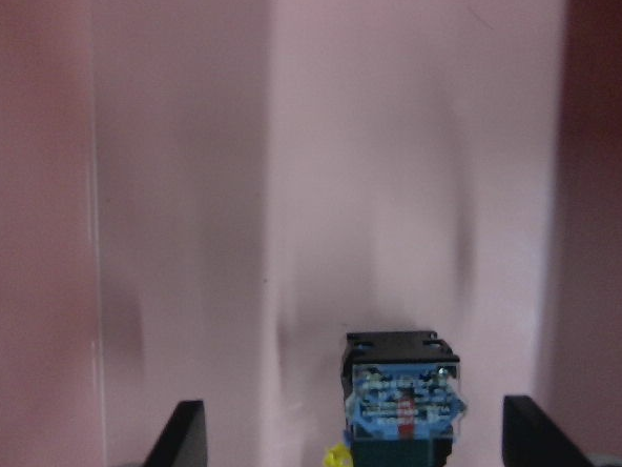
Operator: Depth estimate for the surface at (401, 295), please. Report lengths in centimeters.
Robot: 16.8 centimeters
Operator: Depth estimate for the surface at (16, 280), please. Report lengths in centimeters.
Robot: 12.7 centimeters
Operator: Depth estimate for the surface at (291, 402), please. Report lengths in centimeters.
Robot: 17.4 centimeters
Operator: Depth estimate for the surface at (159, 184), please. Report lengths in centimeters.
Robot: 16.1 centimeters
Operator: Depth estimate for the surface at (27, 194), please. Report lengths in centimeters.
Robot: 13.1 centimeters
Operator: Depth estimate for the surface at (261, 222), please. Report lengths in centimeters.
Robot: 16.4 centimeters
